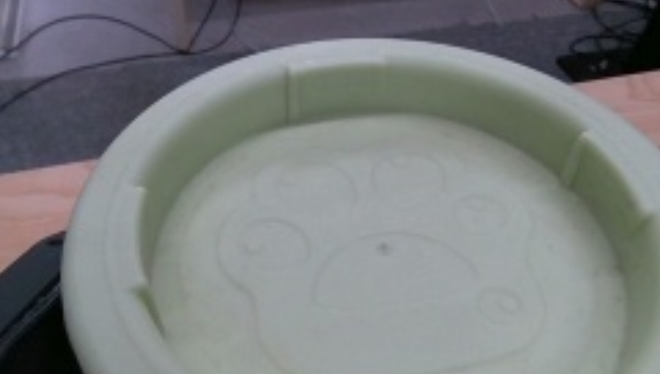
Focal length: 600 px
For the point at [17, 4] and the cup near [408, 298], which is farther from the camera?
point at [17, 4]
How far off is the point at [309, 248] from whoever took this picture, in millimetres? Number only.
80
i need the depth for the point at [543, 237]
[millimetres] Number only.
83
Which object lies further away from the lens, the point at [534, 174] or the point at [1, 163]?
point at [1, 163]
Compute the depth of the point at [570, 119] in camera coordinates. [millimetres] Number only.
89
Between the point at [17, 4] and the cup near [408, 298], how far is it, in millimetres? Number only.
1894
